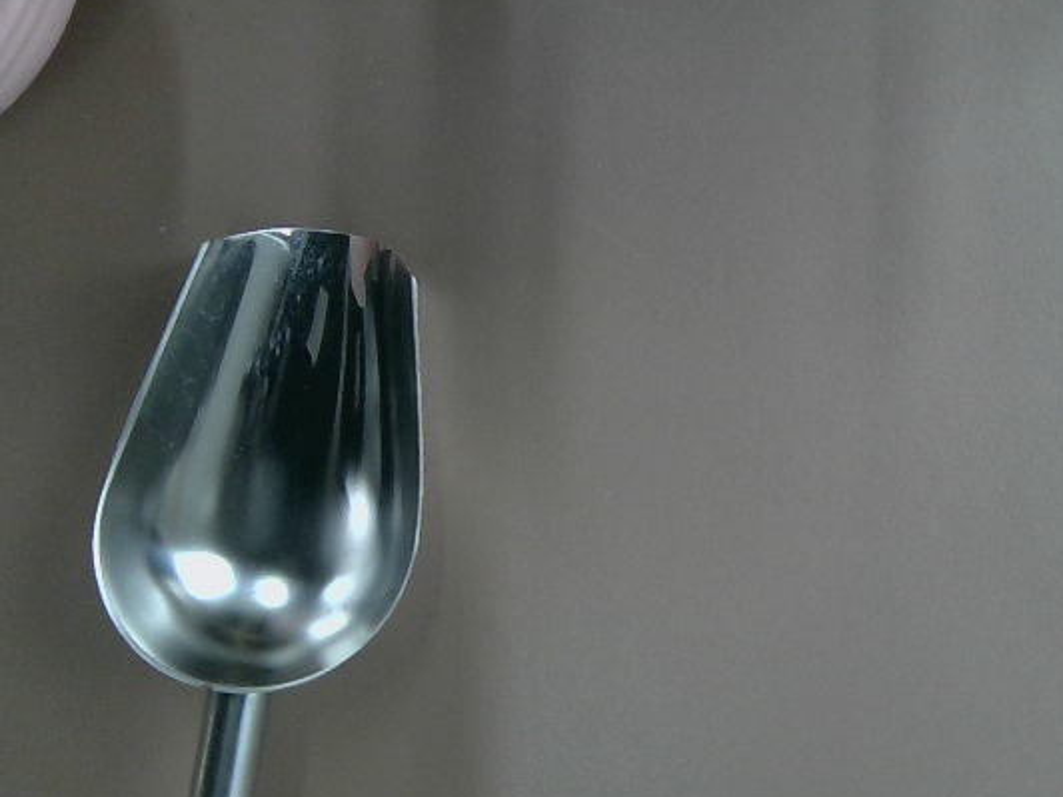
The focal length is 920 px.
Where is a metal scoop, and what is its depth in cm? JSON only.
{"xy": [254, 532], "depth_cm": 28.8}
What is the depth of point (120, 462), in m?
0.287
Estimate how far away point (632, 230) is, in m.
0.323
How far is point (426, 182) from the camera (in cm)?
32.0
